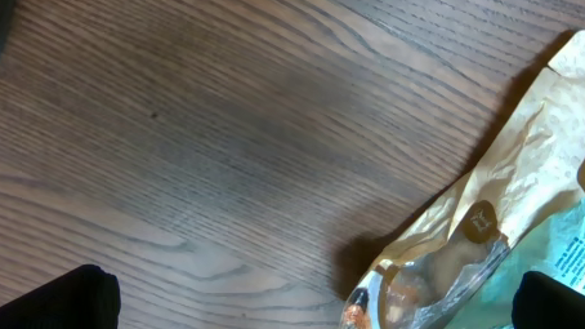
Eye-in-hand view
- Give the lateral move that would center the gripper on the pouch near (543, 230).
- 11.4cm to the right.
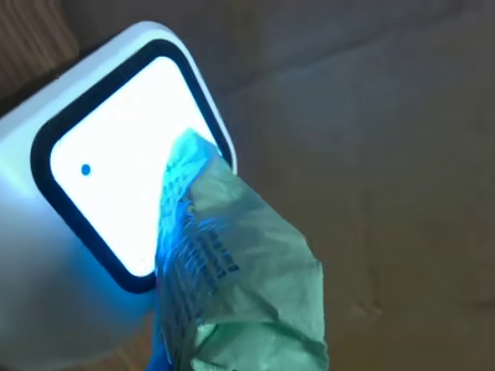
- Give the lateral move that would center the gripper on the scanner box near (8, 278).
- 6.4cm to the left.
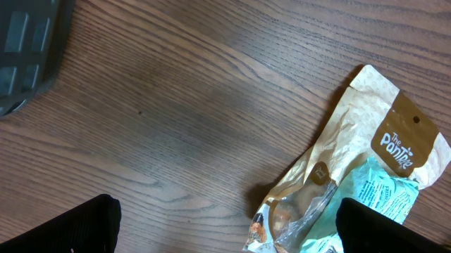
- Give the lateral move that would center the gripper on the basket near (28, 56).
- 14.7cm to the left.
